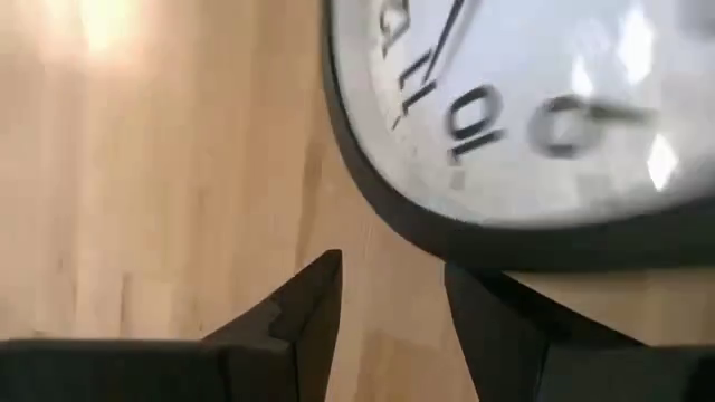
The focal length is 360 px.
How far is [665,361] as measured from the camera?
0.038 m

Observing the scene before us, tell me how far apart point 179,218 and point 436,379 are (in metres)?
0.188

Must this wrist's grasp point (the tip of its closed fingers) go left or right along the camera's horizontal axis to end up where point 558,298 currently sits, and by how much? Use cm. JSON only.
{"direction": "right", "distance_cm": 8.8}

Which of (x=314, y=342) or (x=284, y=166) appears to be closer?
(x=314, y=342)

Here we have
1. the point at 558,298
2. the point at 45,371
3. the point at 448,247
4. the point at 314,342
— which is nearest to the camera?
the point at 45,371

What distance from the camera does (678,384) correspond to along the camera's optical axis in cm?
3.7

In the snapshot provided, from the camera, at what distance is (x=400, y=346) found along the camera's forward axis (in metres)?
0.201

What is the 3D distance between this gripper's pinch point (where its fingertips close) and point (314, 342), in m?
0.044

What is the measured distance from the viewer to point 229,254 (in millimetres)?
229

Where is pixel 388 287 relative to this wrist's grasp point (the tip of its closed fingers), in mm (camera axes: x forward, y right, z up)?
(92, 6, -28)

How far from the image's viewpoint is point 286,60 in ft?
0.700

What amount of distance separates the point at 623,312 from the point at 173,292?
26.2 cm

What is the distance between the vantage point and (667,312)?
0.543ft

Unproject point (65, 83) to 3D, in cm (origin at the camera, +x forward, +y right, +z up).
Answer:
(26.4, -21.7, 8.9)

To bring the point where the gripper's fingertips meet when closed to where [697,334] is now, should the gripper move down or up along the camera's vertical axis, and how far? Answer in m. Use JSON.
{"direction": "down", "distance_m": 0.040}

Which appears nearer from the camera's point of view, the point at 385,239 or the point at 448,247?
the point at 448,247

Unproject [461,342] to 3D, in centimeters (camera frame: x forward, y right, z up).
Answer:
(9.4, 2.7, -3.6)

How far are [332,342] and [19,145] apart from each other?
33.3 cm

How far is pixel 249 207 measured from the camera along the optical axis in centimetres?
22.4

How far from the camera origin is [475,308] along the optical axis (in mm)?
84

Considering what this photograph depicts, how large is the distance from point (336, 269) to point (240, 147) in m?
0.157

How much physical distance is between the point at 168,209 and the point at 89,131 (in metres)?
0.089

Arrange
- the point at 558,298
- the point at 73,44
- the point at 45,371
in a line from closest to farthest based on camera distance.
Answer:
1. the point at 45,371
2. the point at 558,298
3. the point at 73,44

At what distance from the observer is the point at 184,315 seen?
0.795 feet

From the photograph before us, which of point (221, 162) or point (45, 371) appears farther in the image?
point (221, 162)

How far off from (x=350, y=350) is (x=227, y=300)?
8.5 cm

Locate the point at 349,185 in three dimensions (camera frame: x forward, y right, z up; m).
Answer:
(0.205, -0.006, 0.010)
